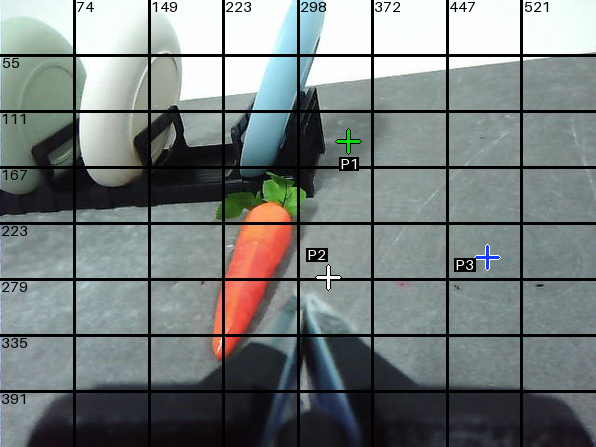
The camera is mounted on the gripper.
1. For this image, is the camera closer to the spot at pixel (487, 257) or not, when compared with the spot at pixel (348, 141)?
Yes.
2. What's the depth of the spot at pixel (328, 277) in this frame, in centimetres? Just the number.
32.3
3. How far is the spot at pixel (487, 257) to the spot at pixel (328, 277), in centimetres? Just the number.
11.8
